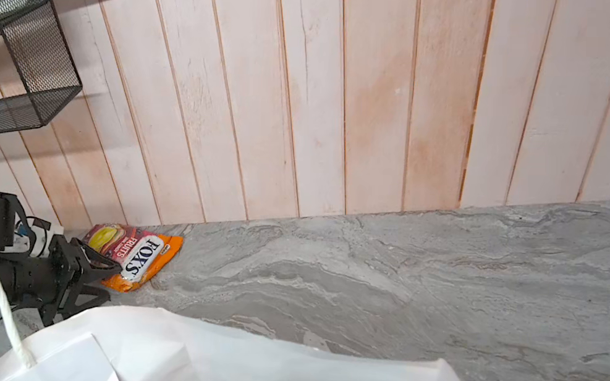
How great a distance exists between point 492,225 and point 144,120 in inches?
18.59

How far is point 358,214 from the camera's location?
0.65 meters

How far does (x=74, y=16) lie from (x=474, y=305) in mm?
578

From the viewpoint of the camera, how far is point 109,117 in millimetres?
577

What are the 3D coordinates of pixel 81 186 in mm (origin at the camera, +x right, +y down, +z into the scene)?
(-371, -12, 634)

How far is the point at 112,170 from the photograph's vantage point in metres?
0.62

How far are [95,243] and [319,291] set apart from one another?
0.32 metres

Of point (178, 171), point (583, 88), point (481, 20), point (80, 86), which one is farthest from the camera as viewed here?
point (178, 171)

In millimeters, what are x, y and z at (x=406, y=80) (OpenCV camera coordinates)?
(106, -117, 568)

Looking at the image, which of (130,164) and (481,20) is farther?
(130,164)

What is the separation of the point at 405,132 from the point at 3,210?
0.50 m

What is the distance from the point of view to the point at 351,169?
0.62 meters

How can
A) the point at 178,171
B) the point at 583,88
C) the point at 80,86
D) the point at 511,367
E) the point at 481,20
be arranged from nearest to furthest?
the point at 511,367 < the point at 80,86 < the point at 481,20 < the point at 583,88 < the point at 178,171

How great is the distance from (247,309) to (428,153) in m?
0.29

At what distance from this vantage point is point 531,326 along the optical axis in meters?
0.49

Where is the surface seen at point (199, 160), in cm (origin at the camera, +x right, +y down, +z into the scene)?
(-15.6, -4.4, 61.4)

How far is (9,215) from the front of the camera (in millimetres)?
393

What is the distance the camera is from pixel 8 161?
60.8 cm

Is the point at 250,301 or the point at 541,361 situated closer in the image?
the point at 541,361

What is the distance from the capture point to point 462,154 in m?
0.62

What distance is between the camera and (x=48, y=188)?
2.084 ft

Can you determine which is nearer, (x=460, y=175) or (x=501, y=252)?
(x=501, y=252)

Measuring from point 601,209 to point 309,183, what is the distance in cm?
32.5
